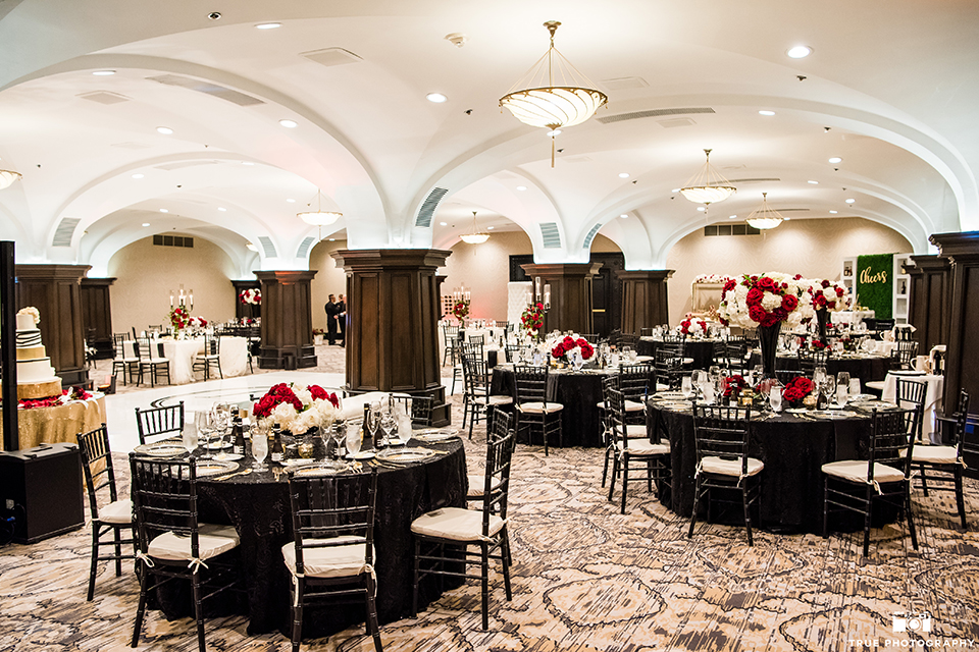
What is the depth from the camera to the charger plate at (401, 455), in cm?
409.8
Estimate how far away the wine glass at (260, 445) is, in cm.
389.3
